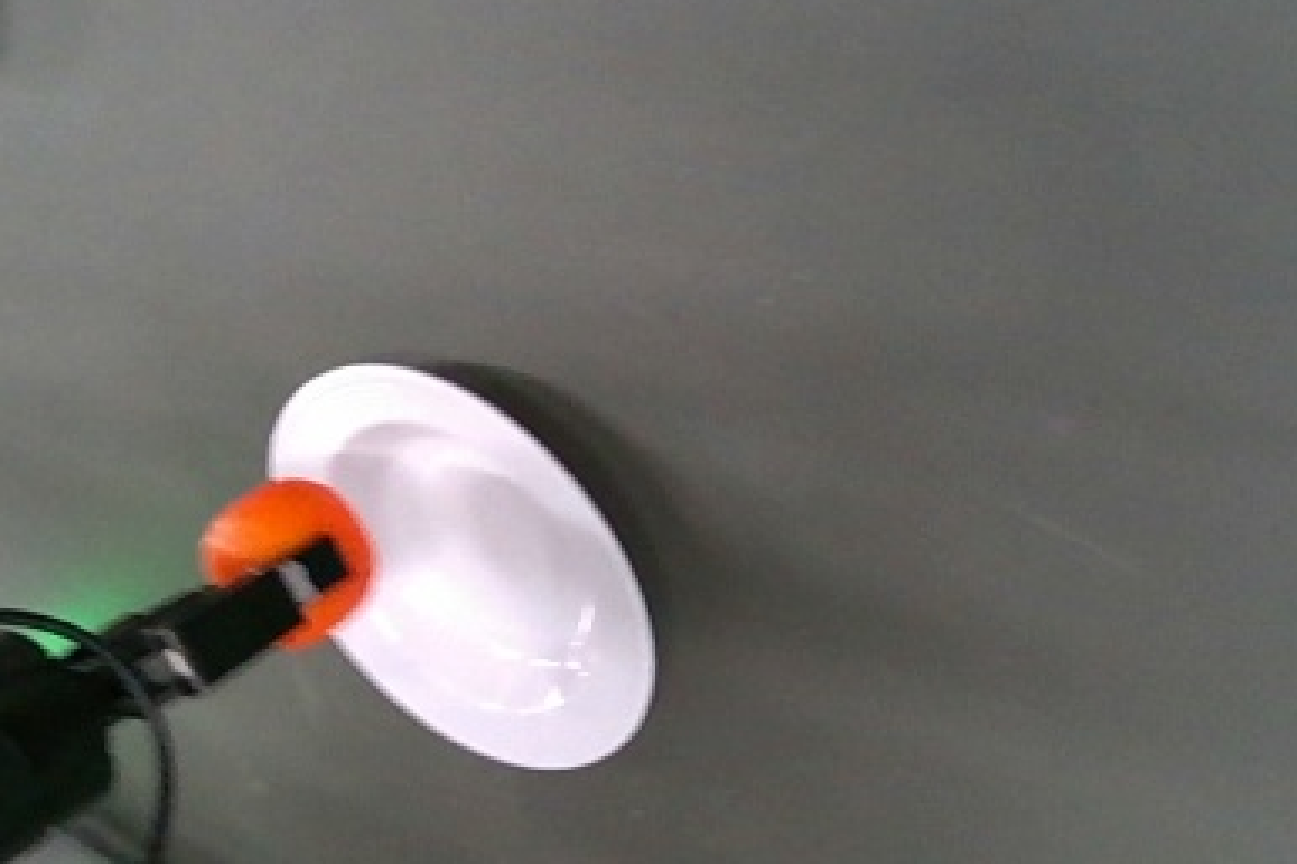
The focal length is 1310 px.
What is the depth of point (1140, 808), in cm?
49.8
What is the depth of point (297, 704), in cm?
81.2
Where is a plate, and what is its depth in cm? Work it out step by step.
Position in the image: (502, 626)
Edge pixels: (293, 399), (631, 737)
Span in the image = √((631 − 293)² + (737 − 399)²) = 478 px
True span ≈ 21.8 cm
Depth = focal length × true span ÷ span in the image = 1310 × 21.8 ÷ 478 = 59.7 cm
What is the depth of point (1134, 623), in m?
0.456
